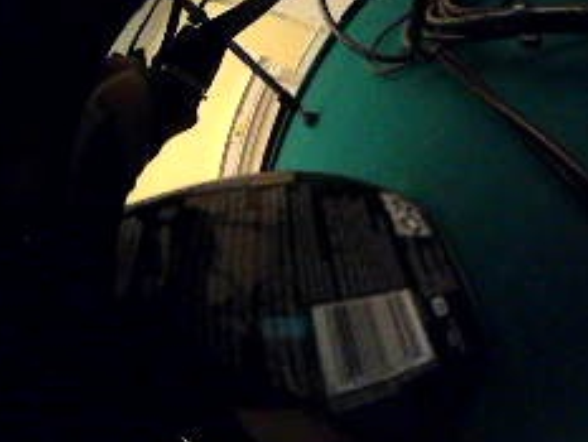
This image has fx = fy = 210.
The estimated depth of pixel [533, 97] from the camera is 3.2 centimeters.
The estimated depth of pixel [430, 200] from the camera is 9.8 centimeters.
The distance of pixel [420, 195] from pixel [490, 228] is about 5.2 centimeters.
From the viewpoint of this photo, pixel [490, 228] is 5.9 centimeters away.
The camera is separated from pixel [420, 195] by 10.6 centimeters.
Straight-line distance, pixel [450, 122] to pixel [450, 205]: 5.4 centimeters.
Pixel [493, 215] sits 5.8 centimeters from the camera.
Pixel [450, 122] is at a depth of 8.7 centimeters.
